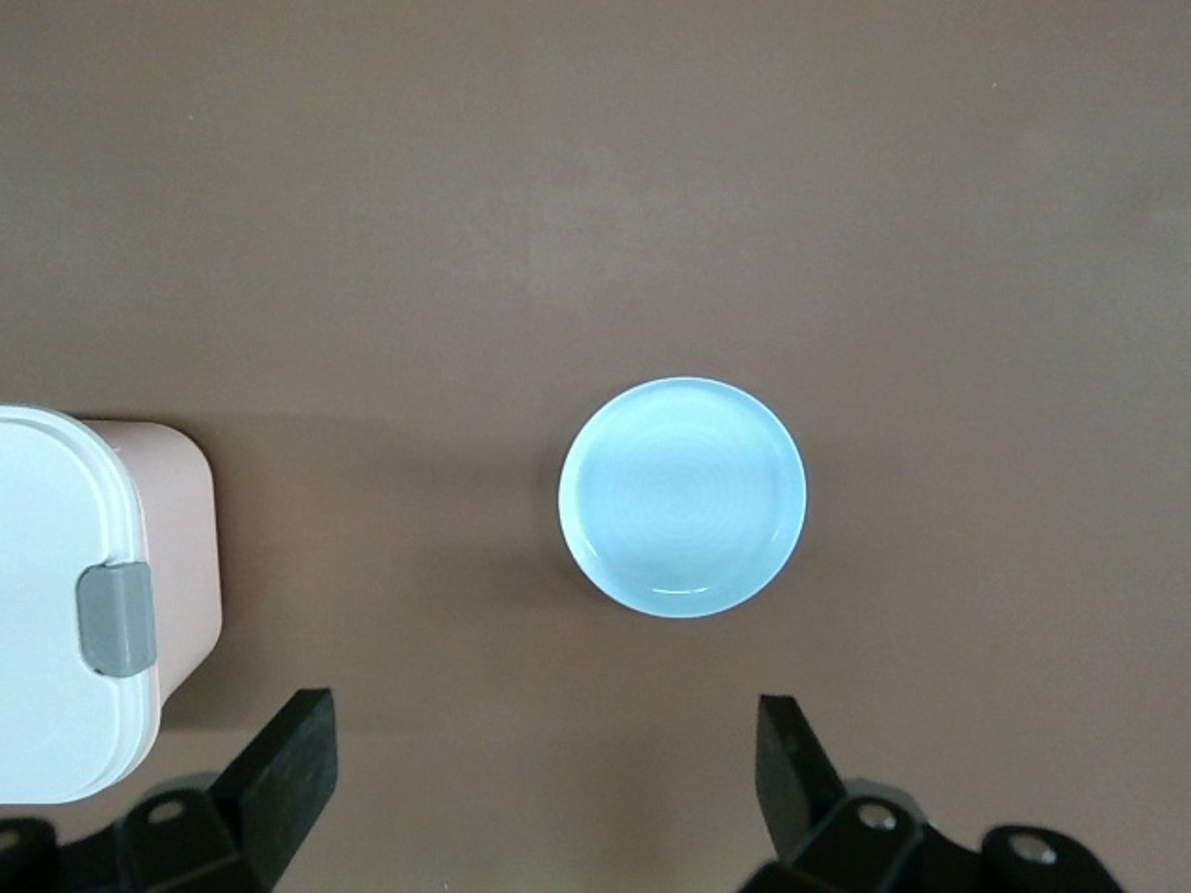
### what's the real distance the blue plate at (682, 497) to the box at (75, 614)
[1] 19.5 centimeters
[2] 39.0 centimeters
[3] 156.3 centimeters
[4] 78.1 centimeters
2

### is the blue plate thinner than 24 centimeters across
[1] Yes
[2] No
1

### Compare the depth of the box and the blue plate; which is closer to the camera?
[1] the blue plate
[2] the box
2

